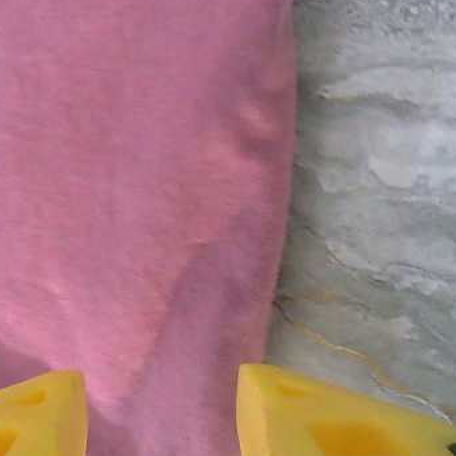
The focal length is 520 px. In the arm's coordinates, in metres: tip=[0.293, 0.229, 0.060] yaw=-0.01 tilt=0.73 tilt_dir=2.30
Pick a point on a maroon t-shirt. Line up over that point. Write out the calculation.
Maroon t-shirt: pixel (22, 128)
Spot straight below the gripper: (233, 355)
Gap right in the image ≈ -0.064 m
Gap up in the image ≈ 0.059 m
Image right, in the arm's axes = (cos(yaw), sin(yaw)) = (cos(-0.01), sin(-0.01)) = (1.000, -0.010)
Image up, in the arm's axes = (-sin(yaw), cos(yaw)) = (0.010, 1.000)
Move = gap right · image right + gap up · image up = -0.064 · (1.000, -0.010) + 0.059 · (0.010, 1.000) = (-0.063, 0.060) m
Target = tip + move = (0.293, 0.229) + (-0.063, 0.060) = (0.230, 0.289) m
Distance to move = √((-0.063)² + 0.060²) = 0.087 m
Lined up already (within 0.02 m)? 0.087 ≥ 0.02, so no
